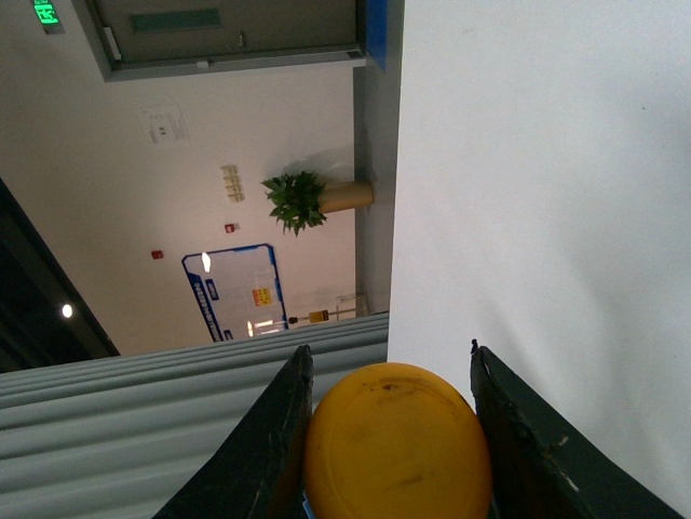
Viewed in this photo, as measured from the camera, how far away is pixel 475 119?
0.890 ft

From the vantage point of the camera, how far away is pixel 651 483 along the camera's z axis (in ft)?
0.574

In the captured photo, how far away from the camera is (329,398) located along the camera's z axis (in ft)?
0.283

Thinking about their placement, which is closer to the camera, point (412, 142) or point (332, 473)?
point (332, 473)

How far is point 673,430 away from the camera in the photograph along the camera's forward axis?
0.525 feet

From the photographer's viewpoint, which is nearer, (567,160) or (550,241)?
(567,160)

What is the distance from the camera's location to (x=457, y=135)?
0.990 feet

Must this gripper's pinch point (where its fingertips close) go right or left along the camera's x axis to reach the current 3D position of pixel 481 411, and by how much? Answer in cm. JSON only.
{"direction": "right", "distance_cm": 1.9}

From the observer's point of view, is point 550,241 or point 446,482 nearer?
point 446,482

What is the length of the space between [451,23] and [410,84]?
0.097 m

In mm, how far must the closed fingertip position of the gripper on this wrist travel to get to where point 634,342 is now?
130

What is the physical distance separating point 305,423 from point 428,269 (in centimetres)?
34.3

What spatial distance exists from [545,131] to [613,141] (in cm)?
4.4

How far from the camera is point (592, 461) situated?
0.211ft

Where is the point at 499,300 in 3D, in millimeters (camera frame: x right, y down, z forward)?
(100, 23, 280)

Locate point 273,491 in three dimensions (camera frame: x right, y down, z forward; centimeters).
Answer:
(-1.1, 3.4, 6.5)

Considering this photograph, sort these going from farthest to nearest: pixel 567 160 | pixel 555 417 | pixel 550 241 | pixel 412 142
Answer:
pixel 412 142 > pixel 550 241 > pixel 567 160 > pixel 555 417

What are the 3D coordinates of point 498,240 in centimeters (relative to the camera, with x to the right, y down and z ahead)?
(9.5, -1.5, 26.8)

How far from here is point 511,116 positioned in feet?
0.759

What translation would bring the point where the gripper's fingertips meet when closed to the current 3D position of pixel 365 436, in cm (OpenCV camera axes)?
(-0.4, 0.9, -2.2)

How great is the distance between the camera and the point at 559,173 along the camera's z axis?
0.200 meters

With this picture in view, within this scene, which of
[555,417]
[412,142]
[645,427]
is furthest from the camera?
[412,142]

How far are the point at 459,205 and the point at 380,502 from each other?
0.272 meters

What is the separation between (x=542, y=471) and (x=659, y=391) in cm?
13.5

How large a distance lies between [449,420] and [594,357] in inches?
5.90

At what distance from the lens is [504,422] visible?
0.248ft

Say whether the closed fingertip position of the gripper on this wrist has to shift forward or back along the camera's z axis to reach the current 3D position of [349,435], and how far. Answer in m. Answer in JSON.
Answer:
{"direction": "back", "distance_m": 0.022}
